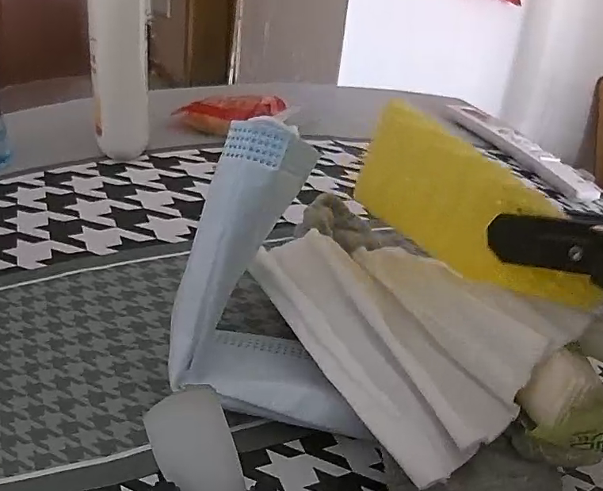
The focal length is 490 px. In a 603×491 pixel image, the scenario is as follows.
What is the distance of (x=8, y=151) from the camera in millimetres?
308

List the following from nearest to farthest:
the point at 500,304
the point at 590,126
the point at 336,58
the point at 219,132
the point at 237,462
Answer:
the point at 237,462
the point at 500,304
the point at 219,132
the point at 336,58
the point at 590,126

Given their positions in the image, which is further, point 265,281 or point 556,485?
point 265,281

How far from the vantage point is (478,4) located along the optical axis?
56.34 inches

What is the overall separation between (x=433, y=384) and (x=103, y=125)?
0.868ft

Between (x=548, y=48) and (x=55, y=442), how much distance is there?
2.06 m

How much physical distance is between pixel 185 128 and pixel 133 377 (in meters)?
0.26

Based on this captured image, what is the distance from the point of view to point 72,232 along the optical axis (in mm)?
240

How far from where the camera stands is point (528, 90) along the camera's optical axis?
173.4 centimetres

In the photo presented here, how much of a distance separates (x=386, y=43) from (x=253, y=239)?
1418mm

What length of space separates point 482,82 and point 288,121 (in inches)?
57.93

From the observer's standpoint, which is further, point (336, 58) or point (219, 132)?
point (336, 58)

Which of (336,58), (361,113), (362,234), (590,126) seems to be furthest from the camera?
(590,126)

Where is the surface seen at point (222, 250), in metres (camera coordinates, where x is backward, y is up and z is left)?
(-0.148, -0.001, 0.024)

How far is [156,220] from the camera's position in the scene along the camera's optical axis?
258mm

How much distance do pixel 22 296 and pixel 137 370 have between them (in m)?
0.07

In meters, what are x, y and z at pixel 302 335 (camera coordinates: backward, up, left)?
(-0.167, -0.031, 0.000)

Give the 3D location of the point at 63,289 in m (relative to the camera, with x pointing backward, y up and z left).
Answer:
(-0.201, -0.016, 0.106)

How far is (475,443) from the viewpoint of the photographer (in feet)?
0.45

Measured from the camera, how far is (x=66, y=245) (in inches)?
9.03

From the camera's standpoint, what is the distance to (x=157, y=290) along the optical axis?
209mm

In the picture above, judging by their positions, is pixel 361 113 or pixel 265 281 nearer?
pixel 265 281

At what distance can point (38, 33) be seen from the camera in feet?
9.92
